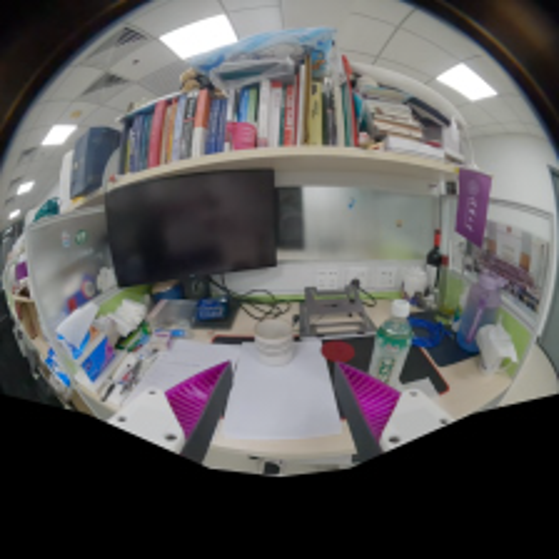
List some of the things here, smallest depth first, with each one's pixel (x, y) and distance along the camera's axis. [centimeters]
clear plastic bottle: [393, 345]; 28.4 cm
white paper sheet: [295, 400]; 37.9 cm
book: [290, 93]; 42.6 cm
book: [263, 116]; 43.6 cm
book: [275, 106]; 43.9 cm
book: [315, 111]; 44.2 cm
white cup: [273, 340]; 44.7 cm
book: [158, 121]; 46.0 cm
book: [185, 143]; 48.9 cm
white paper sheet: [185, 360]; 49.3 cm
book: [198, 150]; 49.7 cm
blue cable: [437, 333]; 51.1 cm
red round coaster: [333, 350]; 51.9 cm
book: [210, 145]; 51.9 cm
black computer monitor: [205, 223]; 61.4 cm
dark wine bottle: [432, 258]; 65.6 cm

